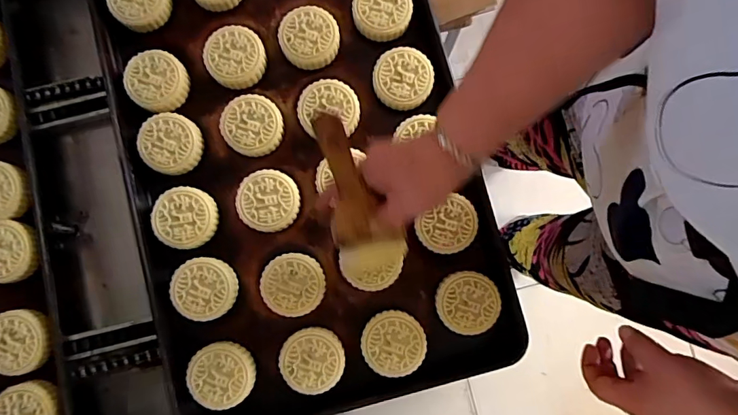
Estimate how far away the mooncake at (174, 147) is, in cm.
54.1
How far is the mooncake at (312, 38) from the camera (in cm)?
55.4
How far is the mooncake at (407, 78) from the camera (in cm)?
54.3
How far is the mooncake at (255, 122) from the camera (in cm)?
54.0
